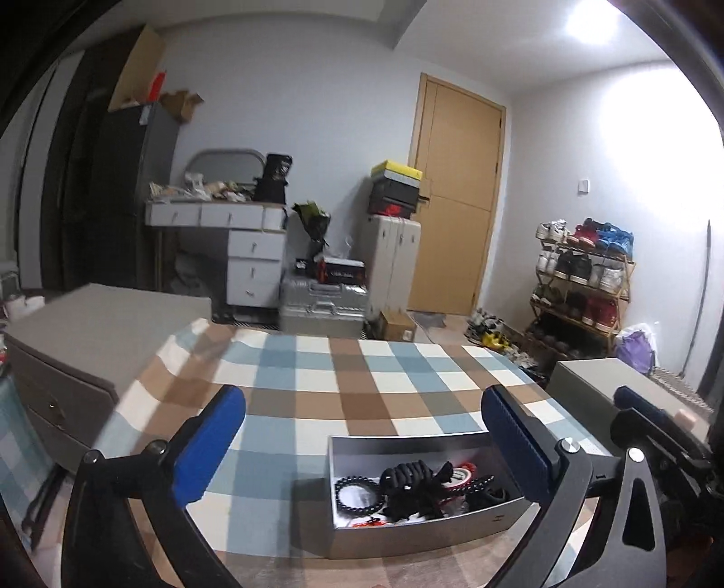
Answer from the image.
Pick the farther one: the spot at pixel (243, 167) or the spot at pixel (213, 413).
That's the spot at pixel (243, 167).
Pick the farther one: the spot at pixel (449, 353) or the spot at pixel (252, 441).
That's the spot at pixel (449, 353).
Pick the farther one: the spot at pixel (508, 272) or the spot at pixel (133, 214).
That's the spot at pixel (508, 272).
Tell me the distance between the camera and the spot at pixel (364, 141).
It's roughly 1.87 m from the lens.
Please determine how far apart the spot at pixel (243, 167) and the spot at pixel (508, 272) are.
Roughly 2.31 m in a straight line.
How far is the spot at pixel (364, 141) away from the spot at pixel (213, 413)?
Around 2.23 m.
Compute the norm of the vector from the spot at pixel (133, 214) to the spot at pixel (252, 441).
Estimated: 1.80 m.
